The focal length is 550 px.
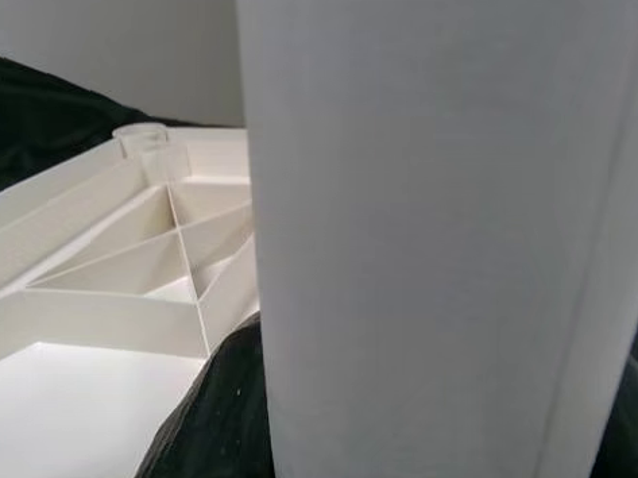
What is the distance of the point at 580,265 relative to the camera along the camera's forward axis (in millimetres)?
51

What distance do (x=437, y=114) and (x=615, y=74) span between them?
0.015m

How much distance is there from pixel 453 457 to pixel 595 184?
0.029 m

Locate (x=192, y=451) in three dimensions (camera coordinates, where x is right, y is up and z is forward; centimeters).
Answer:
(-1.3, -2.3, 5.8)

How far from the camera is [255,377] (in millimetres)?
67

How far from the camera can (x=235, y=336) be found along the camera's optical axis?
0.261ft

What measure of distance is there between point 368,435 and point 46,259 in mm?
292

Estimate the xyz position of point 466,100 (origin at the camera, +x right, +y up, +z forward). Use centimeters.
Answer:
(1.2, 1.1, 4.4)

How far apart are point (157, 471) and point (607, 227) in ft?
0.171

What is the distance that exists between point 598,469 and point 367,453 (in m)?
0.026

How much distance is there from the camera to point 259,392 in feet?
0.214

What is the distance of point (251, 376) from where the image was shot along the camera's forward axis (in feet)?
0.221

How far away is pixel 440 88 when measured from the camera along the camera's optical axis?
0.144 feet

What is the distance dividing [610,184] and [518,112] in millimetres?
12

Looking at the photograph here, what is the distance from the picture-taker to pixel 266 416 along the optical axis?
0.062 metres

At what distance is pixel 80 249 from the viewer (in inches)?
12.30

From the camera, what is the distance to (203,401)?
0.065 m

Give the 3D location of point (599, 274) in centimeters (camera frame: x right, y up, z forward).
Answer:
(2.8, -0.4, 5.2)
